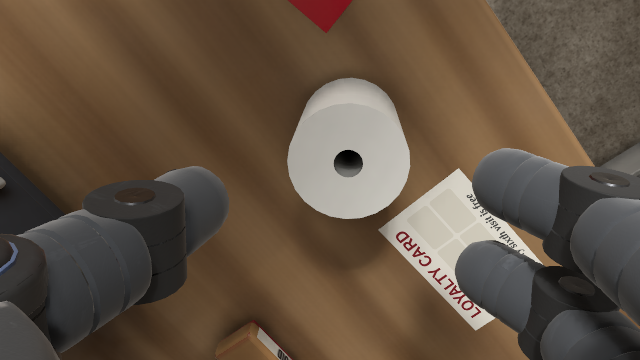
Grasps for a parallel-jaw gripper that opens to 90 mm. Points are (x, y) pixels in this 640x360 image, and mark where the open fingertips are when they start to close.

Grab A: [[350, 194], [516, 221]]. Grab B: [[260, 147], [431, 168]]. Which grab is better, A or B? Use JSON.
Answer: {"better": "B", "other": "finger_hits_object"}

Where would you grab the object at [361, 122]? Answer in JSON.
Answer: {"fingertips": [[271, 138], [425, 144]]}

